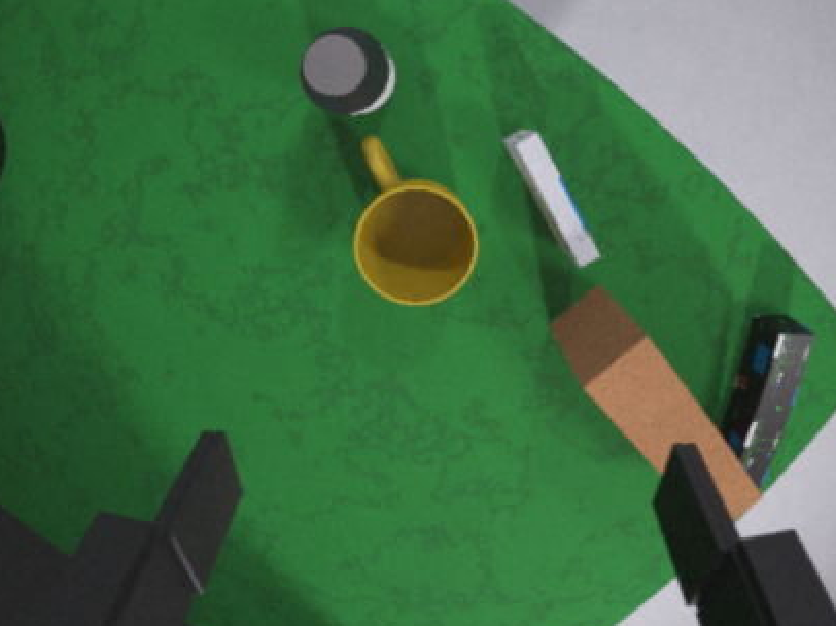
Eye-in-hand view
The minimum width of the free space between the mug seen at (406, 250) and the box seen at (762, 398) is 27 cm.
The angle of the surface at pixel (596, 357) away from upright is 0°.
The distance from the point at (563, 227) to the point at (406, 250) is 12 cm.
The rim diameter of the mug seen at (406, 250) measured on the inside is 7 cm.
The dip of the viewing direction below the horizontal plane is 69°.
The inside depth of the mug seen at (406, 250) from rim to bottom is 6 cm.
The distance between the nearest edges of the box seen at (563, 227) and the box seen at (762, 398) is 19 cm.
